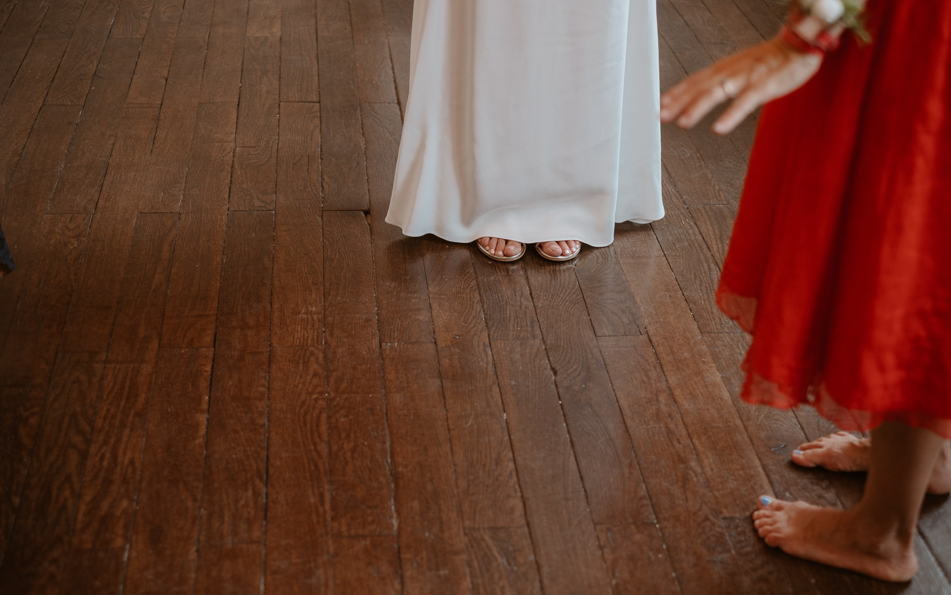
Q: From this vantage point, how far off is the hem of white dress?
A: 2.61 m.
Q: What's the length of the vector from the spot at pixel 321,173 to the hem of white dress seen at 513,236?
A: 0.49 m.
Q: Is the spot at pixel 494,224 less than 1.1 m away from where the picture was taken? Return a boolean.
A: False
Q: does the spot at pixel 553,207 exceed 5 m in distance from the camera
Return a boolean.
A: False
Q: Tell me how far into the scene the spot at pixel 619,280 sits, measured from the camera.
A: 2.55 m.
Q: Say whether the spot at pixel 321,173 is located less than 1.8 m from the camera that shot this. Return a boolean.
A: False
